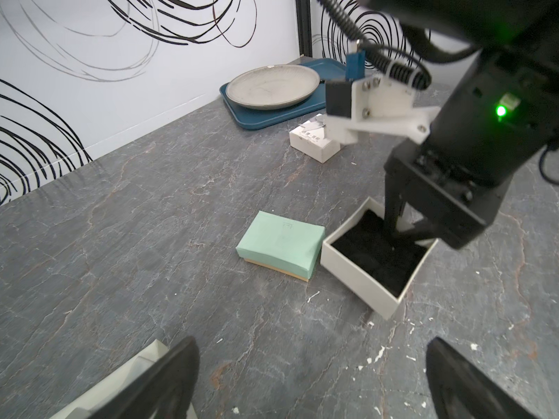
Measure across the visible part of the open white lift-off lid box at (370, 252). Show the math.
Real size ≈ 7.6 cm
Edges: (337, 229), (411, 281)
Size in pixels = √((411 - 337)² + (281 - 229)²) = 90 px
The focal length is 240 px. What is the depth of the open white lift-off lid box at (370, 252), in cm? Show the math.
Depth = focal length × real size / size in pixels = 240 × 7.6 / 90 = 20.3 cm
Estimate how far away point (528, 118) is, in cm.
11.0
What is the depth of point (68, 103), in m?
0.397
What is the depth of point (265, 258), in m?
0.239
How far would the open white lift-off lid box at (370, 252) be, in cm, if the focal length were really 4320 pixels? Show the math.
Depth = focal length × real size / size in pixels = 4320 × 7.6 / 90 = 364.8 cm
